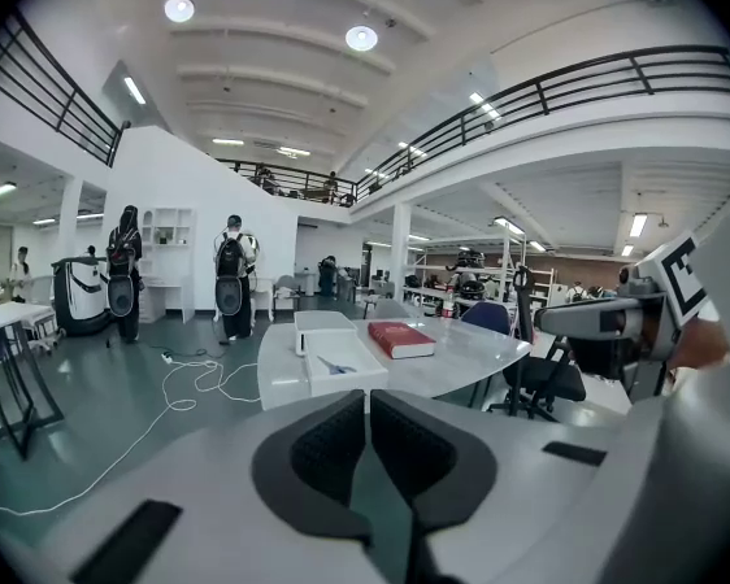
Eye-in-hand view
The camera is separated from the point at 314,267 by 6.25 m.
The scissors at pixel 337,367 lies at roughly 0.51 m from the camera.
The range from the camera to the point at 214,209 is 2.86 m.
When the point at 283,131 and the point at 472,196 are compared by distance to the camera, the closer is the point at 472,196.
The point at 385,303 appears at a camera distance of 1.51 m.
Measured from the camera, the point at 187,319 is 2.59 m away.
